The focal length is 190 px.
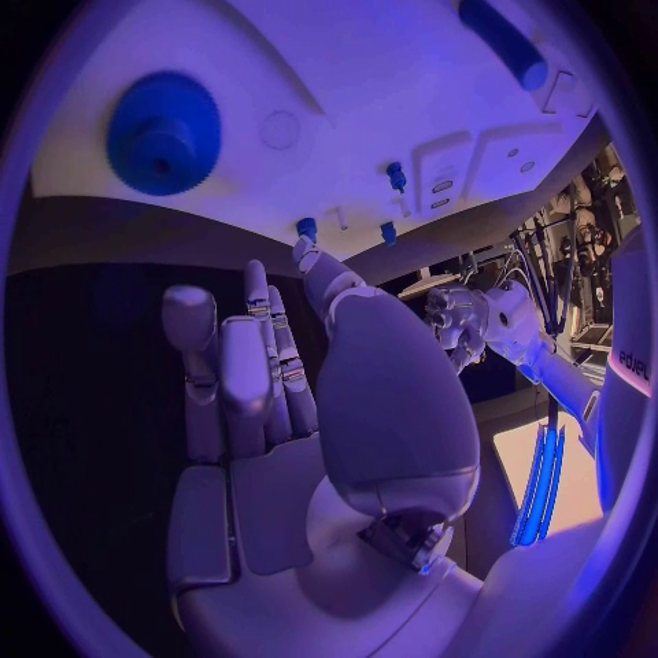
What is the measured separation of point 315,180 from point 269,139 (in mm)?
54

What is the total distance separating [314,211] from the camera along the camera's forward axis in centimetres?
17.7

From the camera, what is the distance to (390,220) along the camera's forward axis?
230 millimetres

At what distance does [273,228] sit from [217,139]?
115 millimetres

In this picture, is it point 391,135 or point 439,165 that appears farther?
point 439,165

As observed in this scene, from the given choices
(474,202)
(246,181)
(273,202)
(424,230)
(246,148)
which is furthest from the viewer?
(424,230)

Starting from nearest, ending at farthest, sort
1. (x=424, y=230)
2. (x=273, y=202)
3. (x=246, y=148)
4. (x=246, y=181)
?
(x=246, y=148), (x=246, y=181), (x=273, y=202), (x=424, y=230)

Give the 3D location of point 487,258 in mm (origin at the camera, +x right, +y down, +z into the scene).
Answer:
(1119, -386, 943)

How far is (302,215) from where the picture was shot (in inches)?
7.00

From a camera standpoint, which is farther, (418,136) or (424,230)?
(424,230)

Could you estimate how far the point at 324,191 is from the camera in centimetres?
15.1

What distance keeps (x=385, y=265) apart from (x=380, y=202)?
0.992ft

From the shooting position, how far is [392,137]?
0.103 meters

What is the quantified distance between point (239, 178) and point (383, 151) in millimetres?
110

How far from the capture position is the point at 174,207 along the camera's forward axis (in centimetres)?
10.2

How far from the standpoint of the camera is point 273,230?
0.187 meters

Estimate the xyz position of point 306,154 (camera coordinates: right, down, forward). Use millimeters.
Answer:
(-13, -97, 107)

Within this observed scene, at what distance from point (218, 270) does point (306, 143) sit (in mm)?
202

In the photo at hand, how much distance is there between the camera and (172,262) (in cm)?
17.2

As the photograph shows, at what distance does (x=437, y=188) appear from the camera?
0.158 meters

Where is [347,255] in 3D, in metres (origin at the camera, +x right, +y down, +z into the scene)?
(0.042, -0.107, 0.326)

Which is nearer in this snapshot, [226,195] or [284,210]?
[226,195]

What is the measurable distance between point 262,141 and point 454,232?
1.308 feet
